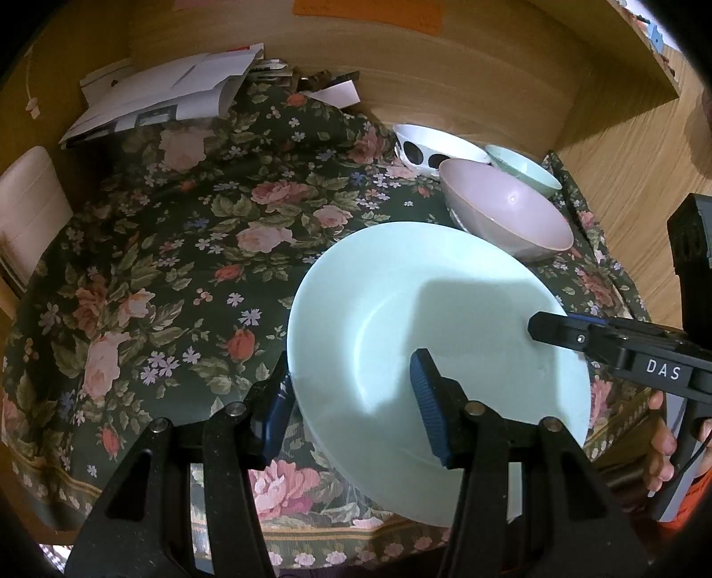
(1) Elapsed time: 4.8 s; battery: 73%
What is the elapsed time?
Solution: The elapsed time is 4.8 s.
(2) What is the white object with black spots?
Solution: A bowl
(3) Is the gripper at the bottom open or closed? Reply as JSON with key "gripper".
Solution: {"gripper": "open"}
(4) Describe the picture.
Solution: Black grippers are at a pale mint dish above a dark floral cloth, with three bowls and some papers behind it.
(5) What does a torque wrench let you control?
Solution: How tightly a fastener is turned
(6) Nearer to camera: the large pink bowl located at <507, 218>, or the pale mint plate located at <445, 338>?
Solution: pale mint plate
